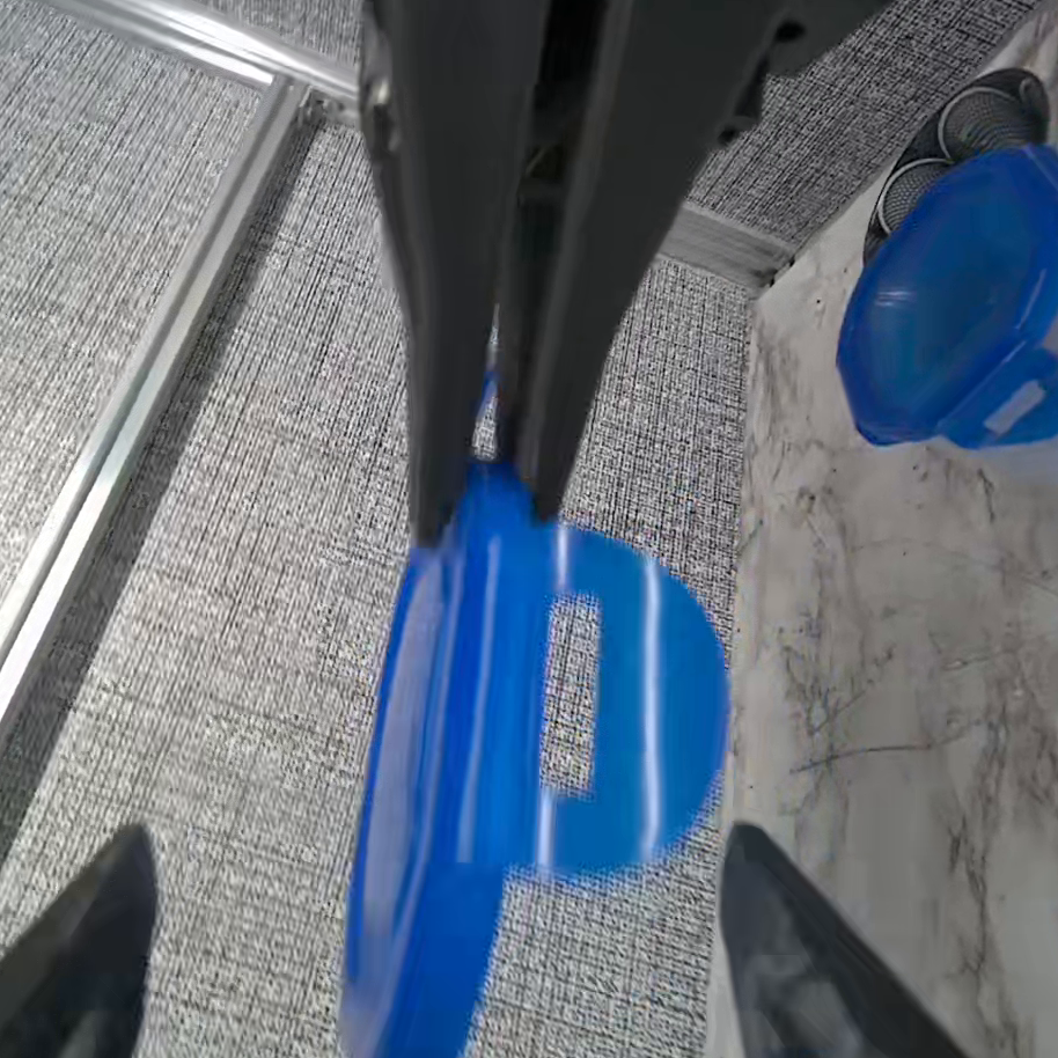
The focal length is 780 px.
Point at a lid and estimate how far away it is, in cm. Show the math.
Location: (950, 372)
Endpoints: (940, 435), (1019, 149)
Size in pixels = √((1019 - 940)² + (435 - 149)²) = 297 px
Real size ≈ 7.9 cm
Depth = focal length · real size / size in pixels = 780 · 7.9 / 297 = 20.7 cm
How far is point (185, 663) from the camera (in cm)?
52.4
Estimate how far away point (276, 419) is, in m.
0.600
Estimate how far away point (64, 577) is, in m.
0.499
